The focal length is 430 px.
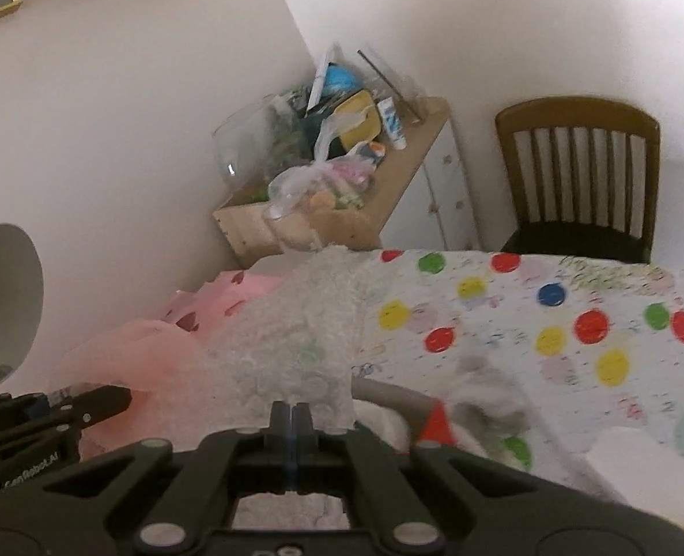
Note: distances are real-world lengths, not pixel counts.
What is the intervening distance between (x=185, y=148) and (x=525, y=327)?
2.235 ft

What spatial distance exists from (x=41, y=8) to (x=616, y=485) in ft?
3.261

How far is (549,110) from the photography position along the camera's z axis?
920 millimetres

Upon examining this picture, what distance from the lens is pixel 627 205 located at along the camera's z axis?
924mm

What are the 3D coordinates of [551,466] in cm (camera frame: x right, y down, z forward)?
(19.5, 16.5, 32.9)

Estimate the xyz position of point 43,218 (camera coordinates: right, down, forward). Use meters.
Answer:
(-0.457, -0.103, 0.547)

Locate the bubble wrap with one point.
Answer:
[295,345]

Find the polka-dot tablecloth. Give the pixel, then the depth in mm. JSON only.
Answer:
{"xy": [559, 322], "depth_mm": 453}

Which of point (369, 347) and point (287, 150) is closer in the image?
point (369, 347)

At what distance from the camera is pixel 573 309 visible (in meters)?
0.458

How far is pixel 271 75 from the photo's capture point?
0.987 meters

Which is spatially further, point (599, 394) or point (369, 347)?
point (369, 347)

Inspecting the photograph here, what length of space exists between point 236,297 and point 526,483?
2.116 ft

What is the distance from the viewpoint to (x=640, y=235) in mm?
936

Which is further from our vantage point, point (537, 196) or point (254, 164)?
point (537, 196)

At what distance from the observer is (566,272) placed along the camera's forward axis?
50.8cm

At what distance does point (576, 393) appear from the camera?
0.376 metres

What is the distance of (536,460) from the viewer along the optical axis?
1.116 ft

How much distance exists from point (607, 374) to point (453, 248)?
69.4 centimetres
